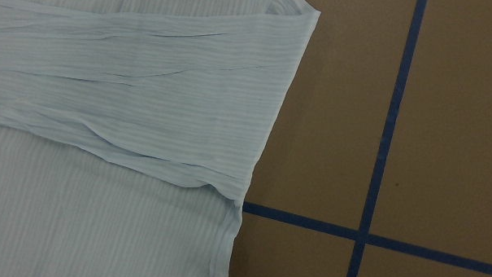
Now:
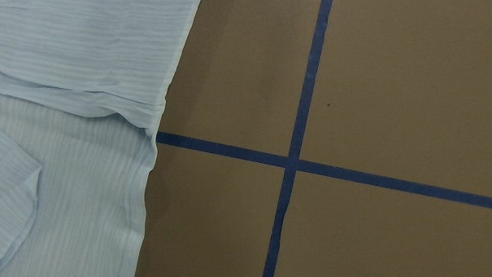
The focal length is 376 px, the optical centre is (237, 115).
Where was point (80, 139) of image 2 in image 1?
[173, 205]
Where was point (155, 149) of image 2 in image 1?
[240, 218]
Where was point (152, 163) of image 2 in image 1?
[236, 230]
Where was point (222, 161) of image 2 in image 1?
[298, 232]
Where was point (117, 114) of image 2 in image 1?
[209, 185]
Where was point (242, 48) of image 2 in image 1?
[321, 130]
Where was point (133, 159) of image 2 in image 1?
[219, 226]
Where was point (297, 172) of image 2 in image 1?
[366, 245]
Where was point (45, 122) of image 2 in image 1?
[143, 188]
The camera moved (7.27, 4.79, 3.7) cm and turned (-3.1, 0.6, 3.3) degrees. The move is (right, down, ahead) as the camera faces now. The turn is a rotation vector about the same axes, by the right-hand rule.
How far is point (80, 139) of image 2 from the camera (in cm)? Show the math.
In image 1: (173, 205)
Lens distortion: small
Corrected for the turn = (173, 205) rotated by (3.1, -0.6, -3.3) degrees = (174, 187)
Disparity in x = 174 - 80 = 94 px
Pixels from centre = 174 - 237 = -63 px
Depth = (focal length × move right - pixels from centre × move ahead) / disparity = (376 × 7.27 - (-63) × 3.7) / 94 = (2733.52 - (-233.1)) / 94 = 2966.62 / 94 = 31.6 cm
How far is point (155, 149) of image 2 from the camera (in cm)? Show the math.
In image 1: (240, 218)
Lens distortion: small
Corrected for the turn = (240, 218) rotated by (3.1, -0.6, -3.3) degrees = (241, 196)
Disparity in x = 241 - 155 = 86 px
Pixels from centre = 241 - 237 = 4 px
Depth = (focal length × move right - pixels from centre × move ahead) / disparity = (376 × 7.27 - 4 × 3.7) / 86 = (2733.52 - 14.8) / 86 = 2718.72 / 86 = 31.6 cm
